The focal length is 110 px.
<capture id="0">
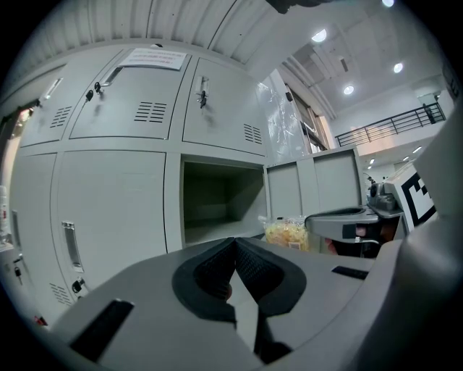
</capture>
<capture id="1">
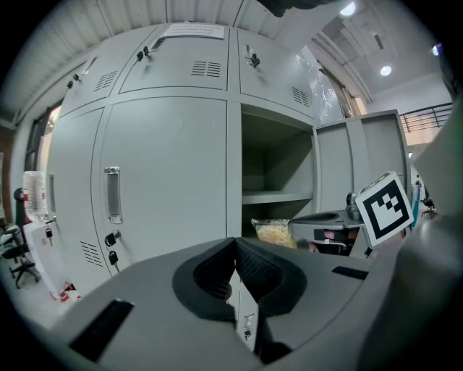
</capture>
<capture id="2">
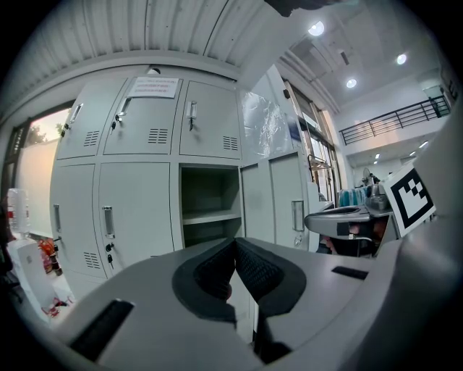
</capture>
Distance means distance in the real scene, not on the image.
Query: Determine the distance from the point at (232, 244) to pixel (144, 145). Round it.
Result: 41cm.
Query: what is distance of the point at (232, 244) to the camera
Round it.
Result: 10cm.
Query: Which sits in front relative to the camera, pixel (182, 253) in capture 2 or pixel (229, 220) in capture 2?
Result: Pixel (182, 253) in capture 2.
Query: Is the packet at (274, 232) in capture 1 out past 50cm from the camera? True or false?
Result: False.
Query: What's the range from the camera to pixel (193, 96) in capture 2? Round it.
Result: 40cm.
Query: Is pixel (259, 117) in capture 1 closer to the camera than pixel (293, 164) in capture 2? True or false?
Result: True.
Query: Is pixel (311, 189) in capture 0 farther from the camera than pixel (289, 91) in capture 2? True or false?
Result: False.
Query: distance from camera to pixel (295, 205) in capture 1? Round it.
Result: 41cm.
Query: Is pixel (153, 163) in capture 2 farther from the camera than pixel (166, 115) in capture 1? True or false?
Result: True.
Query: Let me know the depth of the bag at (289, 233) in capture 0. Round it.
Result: 16cm.
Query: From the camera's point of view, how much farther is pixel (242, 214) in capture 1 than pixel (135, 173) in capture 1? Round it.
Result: 48cm.
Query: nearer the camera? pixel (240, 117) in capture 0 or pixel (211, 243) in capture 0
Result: Pixel (211, 243) in capture 0.
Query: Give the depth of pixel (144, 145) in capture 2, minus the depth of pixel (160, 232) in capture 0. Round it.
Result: 13cm.
